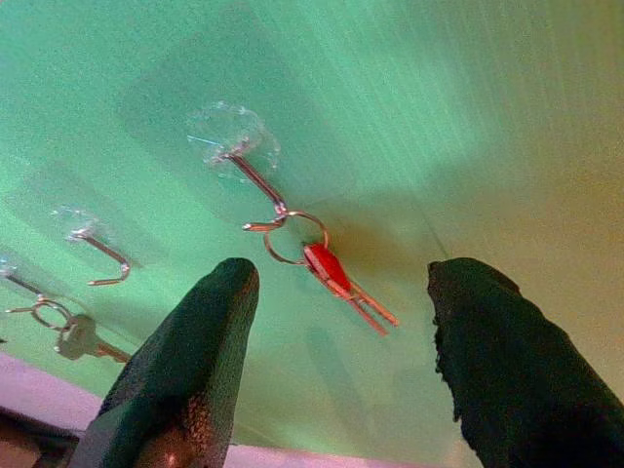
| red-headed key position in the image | column 327, row 264 |
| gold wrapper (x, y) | Not in this picture. |
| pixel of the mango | No mango in view. |
